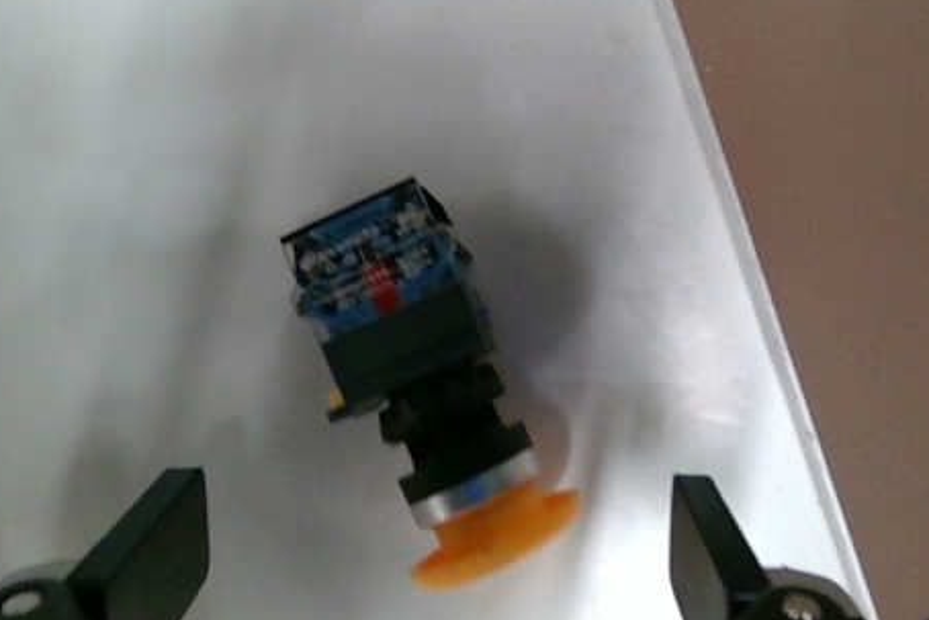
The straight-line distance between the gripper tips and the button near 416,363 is 2.8 centimetres.
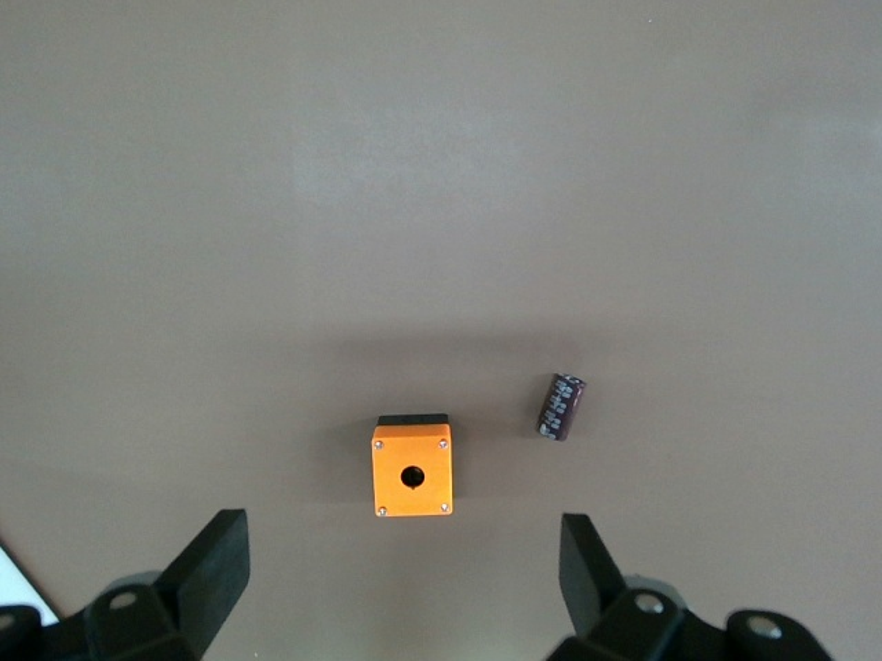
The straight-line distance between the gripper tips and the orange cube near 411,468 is 34.6 centimetres.
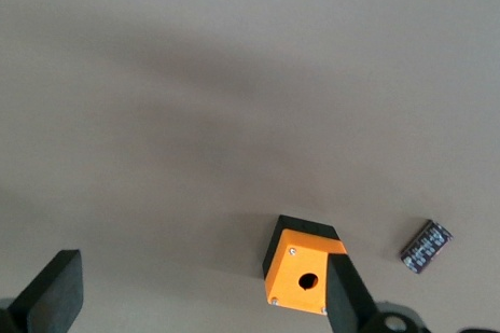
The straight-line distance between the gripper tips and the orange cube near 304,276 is 33.5 centimetres.
